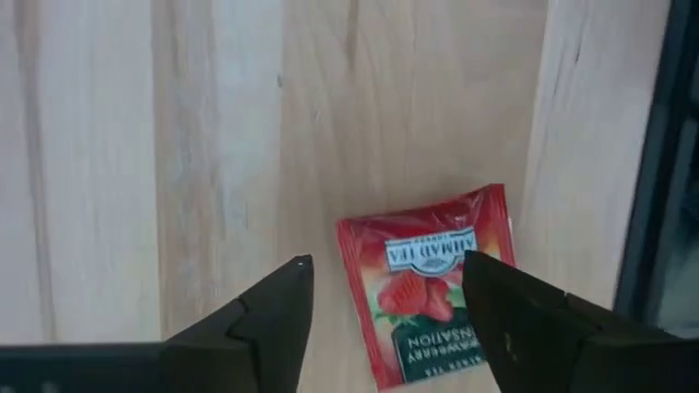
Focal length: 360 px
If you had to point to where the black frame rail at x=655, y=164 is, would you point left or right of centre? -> Right
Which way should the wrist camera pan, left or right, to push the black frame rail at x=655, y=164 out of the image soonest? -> Left
